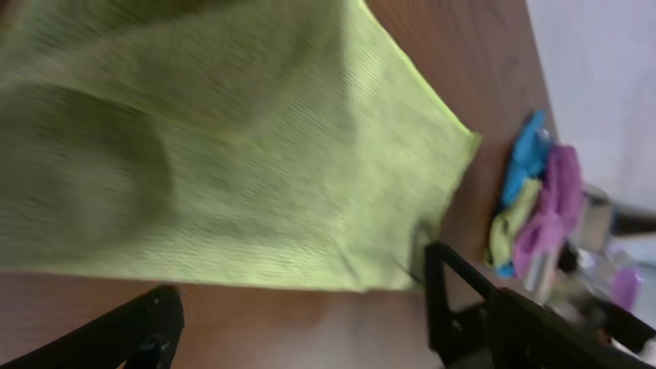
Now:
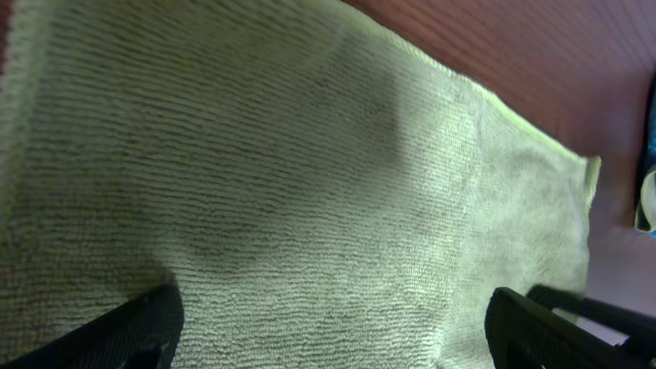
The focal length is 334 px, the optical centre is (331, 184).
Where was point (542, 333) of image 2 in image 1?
on the gripper
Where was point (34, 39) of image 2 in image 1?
out of view
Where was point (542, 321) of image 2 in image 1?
on the gripper
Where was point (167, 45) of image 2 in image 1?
out of view
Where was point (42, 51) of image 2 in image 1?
out of view
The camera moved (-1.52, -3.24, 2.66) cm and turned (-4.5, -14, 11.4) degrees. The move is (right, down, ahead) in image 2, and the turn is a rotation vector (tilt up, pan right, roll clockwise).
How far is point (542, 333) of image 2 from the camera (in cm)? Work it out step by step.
Same point in image 1: it moves with the camera, so can't triangulate
Depth by eye ≈ 7.0 cm
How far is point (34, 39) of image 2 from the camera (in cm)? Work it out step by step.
Same point in image 1: out of view, so can't triangulate
Depth by eye ≈ 7.6 cm
